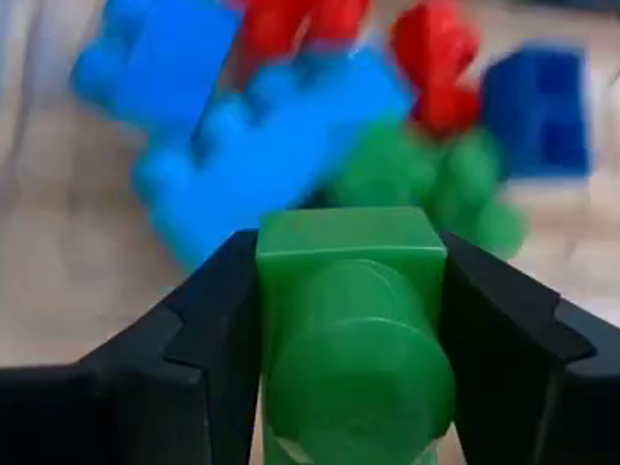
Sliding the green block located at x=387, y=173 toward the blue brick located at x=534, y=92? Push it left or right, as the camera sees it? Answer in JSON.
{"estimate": "right"}

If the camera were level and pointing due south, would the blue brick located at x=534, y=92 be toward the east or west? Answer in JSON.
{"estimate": "west"}

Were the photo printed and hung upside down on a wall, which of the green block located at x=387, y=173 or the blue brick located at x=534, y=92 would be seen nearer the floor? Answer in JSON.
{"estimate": "the blue brick"}

